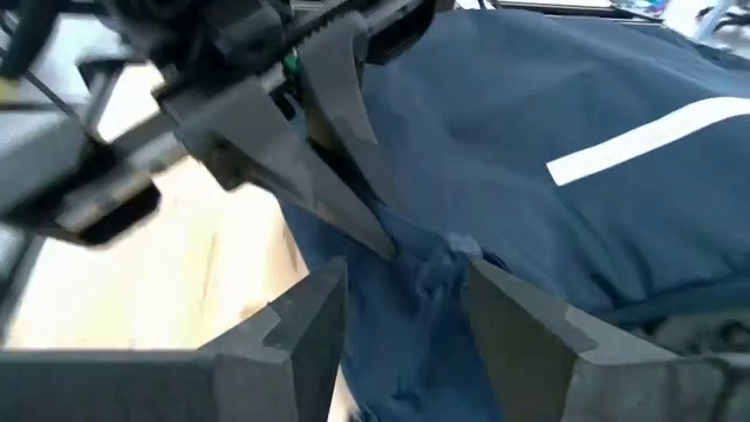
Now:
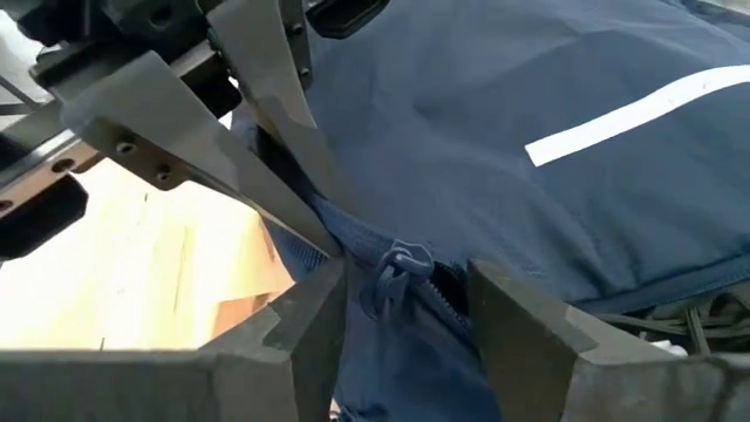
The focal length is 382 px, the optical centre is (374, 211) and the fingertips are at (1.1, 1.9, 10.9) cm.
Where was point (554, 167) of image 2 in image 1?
[575, 186]
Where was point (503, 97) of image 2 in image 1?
[526, 119]
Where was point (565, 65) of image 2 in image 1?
[582, 91]
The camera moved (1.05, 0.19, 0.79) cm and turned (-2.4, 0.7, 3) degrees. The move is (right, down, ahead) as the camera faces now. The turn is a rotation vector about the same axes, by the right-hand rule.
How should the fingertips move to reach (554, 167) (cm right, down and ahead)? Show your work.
Same point in image 1: (575, 186)
Lens distortion: small
Without the rotation = (575, 186) rotated by (2.4, -0.7, -3) degrees = (568, 160)
Shift in x = 568 - 554 = 14 px
Pixels from centre = 568 - 374 = 194 px
Depth = (focal length * move right - pixels from centre * move ahead) / shift = (382 * 1.05 - 194 * 0.79) / 14 = (401.1 - 153.26) / 14 = 247.84 / 14 = 17.7 cm
Right of the camera = (x - centre x) * depth / focal length = (554 - 374) * 17.7 / 382 = 8.3 cm
Down from the camera = (y - centre y) * depth / focal length = (167 - 211) * 17.7 / 382 = -2.0 cm
Offset = (right, down, depth) - fingertips = (8.3, -2.0, 17.7) - (1.1, 1.9, 10.9) = (7.2, -3.9, 6.8) cm
Between the fingers? no
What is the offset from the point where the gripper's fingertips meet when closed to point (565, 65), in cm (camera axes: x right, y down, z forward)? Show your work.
Same point in image 1: (582, 91)
Lens distortion: small
Without the rotation = (582, 91) rotated by (2.4, -0.7, -3) degrees = (572, 63)
Shift in x = 572 - 565 = 7 px, too small to triangulate
Depth: about 19.1 cm
Right of the camera: about 9.7 cm
Down from the camera: about -7.4 cm
Offset = (right, down, depth) - fingertips = (9.7, -7.4, 19.1) - (1.1, 1.9, 10.9) = (8.6, -9.3, 8.2) cm
Between the fingers? no
